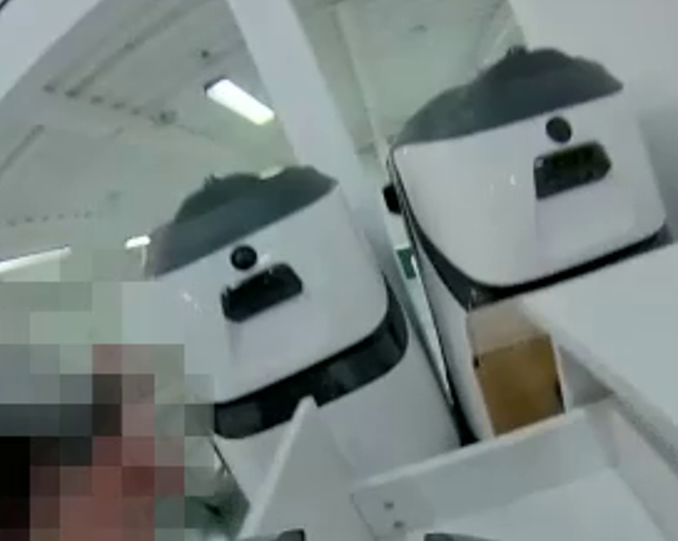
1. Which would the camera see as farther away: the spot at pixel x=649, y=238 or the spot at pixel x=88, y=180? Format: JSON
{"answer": "spot at pixel x=88, y=180"}
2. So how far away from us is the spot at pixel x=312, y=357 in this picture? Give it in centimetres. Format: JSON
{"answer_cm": 77.5}
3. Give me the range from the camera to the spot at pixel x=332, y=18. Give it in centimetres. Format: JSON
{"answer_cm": 287.8}
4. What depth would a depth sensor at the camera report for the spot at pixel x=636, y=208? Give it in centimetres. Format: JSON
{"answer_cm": 64.5}
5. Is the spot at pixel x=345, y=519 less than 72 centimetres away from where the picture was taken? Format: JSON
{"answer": true}
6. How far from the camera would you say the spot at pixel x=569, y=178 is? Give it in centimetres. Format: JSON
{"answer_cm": 65.3}
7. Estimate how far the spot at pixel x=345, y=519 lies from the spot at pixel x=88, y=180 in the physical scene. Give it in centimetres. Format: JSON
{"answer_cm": 440.7}
